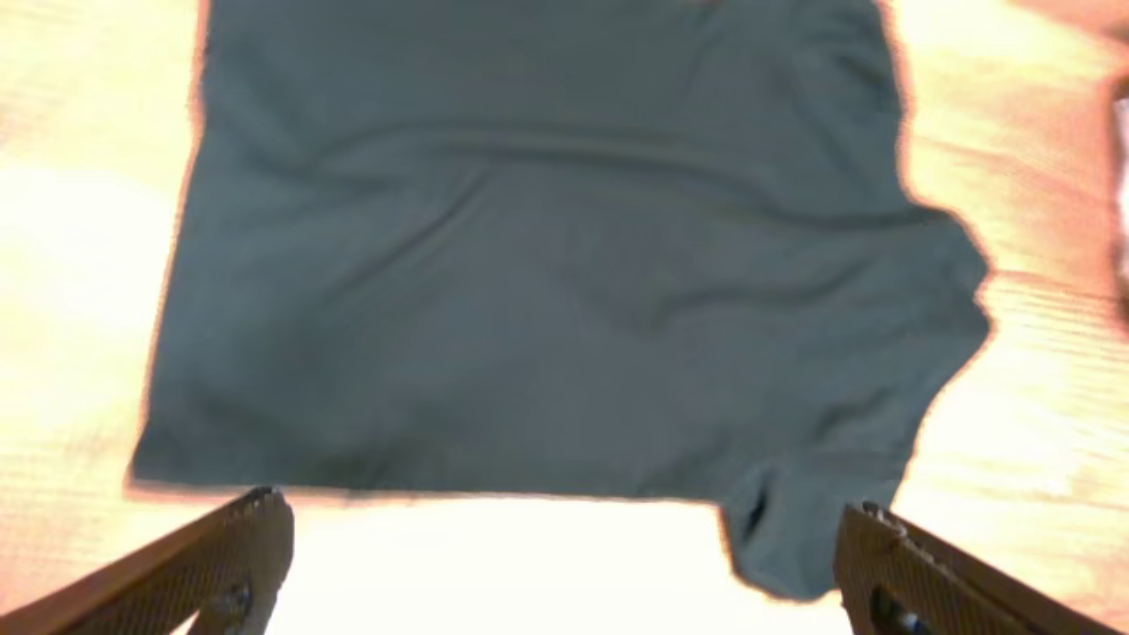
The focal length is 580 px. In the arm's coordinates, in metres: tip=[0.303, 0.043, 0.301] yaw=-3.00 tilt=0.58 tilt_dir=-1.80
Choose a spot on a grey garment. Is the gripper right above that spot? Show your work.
Grey garment: at (567, 270)
Spot straight below the gripper: (460, 401)
Offset right in the image ≈ 0.074 m
Offset up in the image ≈ 0.094 m
Image right, in the arm's axes = (cos(yaw), sin(yaw)) = (cos(-3.00), sin(-3.00)) = (-0.990, -0.141)
Image up, in the arm's axes = (-sin(yaw), cos(yaw)) = (0.141, -0.990)
Move = offset right × image right + offset up × image up = 0.074 × (-0.990, -0.141) + 0.094 × (0.141, -0.990) = (-0.060, -0.103) m
Target = tip + move = (0.303, 0.043) + (-0.060, -0.103) = (0.243, -0.060) m
Length of the move = √((-0.060)² + (-0.103)²) = 0.119 m
Lined up (within 0.02 m)? 0.119 ≥ 0.02, so no
